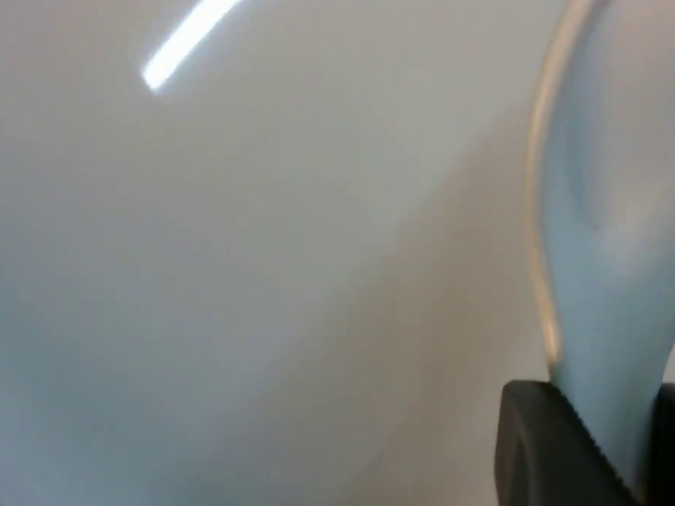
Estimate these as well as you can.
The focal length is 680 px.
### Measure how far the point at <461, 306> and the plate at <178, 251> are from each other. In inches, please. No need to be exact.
approx 3 in

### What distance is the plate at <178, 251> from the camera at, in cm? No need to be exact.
Its depth is about 19 cm.

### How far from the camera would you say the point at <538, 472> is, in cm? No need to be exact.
It's roughly 9 cm from the lens.

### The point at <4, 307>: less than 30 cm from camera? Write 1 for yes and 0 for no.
1

